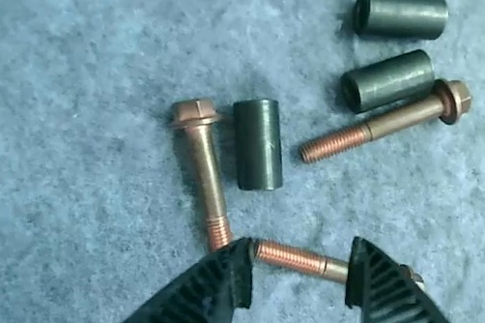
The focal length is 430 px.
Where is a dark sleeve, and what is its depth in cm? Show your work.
Pixel: (258, 143)
Edge pixels: (255, 99), (260, 190)
Apparent size = sqrt((260 - 255)**2 + (190 - 99)**2) = 91 px
Actual size ~ 3.4 cm
Depth = focal length * actual size / apparent size = 430 * 3.4 / 91 = 16.1 cm
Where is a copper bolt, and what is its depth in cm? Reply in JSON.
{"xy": [291, 258], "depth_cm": 18.0}
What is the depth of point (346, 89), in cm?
18.2
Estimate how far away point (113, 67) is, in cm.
16.4
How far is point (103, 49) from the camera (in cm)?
16.2
